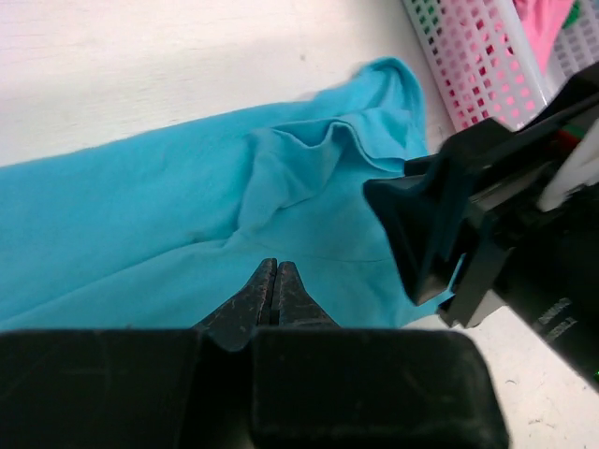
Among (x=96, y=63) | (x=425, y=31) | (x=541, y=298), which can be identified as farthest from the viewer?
(x=425, y=31)

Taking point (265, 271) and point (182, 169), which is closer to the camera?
point (265, 271)

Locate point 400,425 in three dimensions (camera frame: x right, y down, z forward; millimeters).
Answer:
(9, 16, 30)

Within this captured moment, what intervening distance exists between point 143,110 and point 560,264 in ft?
0.79

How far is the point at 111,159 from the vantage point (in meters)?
0.22

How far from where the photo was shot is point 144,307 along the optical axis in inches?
8.35

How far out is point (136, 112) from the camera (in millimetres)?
239

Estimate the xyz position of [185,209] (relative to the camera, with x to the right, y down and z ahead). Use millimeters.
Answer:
(-68, -12, 234)

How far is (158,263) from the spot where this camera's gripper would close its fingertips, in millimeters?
102

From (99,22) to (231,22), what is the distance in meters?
0.09

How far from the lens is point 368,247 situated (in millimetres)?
274

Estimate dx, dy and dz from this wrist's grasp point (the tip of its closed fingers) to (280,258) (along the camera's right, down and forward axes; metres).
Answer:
(-0.003, 0.004, 0.097)

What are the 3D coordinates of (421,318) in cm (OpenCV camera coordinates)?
(10.7, 7.5, 30.3)

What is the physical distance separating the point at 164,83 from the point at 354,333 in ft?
0.85

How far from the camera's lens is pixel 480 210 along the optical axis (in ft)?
0.35

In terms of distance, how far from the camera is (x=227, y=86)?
0.27 meters

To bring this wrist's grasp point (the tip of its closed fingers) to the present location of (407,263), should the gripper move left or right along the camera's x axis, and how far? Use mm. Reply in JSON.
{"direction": "right", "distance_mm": 65}

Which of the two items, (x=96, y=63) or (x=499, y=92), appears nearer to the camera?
(x=96, y=63)

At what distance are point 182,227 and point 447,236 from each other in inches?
6.31

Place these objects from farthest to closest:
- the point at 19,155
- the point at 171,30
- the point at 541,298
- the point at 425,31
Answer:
the point at 425,31, the point at 171,30, the point at 19,155, the point at 541,298

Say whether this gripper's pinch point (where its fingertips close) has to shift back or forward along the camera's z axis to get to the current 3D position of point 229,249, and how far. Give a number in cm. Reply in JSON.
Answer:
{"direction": "forward", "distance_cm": 8.7}

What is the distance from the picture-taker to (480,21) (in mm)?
278

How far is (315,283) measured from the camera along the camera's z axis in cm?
25.3

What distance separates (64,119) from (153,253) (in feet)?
0.32

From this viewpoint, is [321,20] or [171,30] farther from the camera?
[321,20]

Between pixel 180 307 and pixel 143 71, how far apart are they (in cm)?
15.8

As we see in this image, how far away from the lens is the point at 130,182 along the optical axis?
0.730 feet
